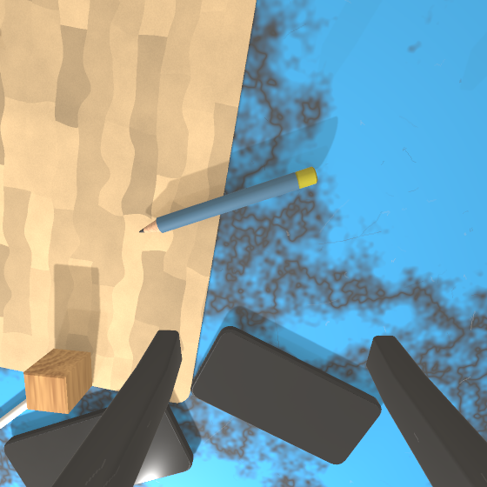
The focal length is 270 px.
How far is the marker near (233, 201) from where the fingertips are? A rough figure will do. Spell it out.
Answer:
Four inches.
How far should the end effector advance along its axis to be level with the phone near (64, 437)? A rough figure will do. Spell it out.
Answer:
Two inches.
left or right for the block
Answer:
Left.
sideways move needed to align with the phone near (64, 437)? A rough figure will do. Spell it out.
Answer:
Six inches left.
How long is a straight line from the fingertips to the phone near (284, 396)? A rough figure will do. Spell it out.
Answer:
Five inches.
